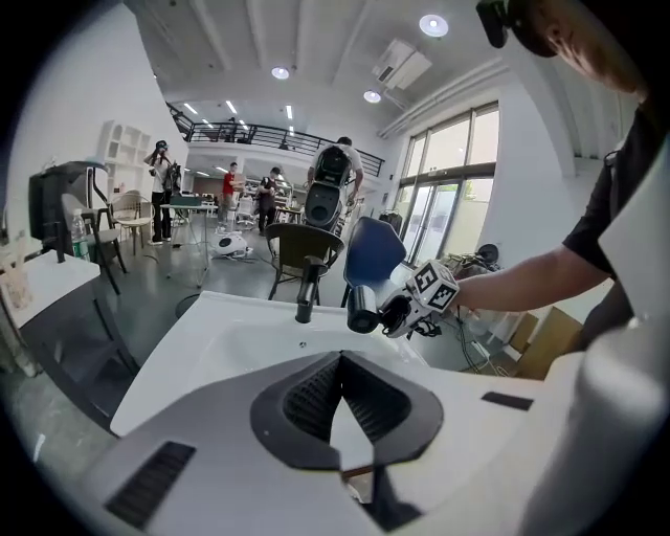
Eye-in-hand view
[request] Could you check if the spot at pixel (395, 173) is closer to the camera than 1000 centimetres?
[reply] Yes.
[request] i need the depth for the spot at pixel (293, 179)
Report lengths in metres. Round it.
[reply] 5.38 metres.
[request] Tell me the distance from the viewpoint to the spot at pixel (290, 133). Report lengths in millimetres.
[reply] 4475 millimetres.
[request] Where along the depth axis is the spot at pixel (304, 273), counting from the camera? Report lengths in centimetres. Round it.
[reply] 38 centimetres.
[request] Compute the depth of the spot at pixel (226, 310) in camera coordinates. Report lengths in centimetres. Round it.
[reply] 37 centimetres.
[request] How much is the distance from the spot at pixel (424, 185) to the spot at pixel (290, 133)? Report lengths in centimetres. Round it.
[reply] 484 centimetres.
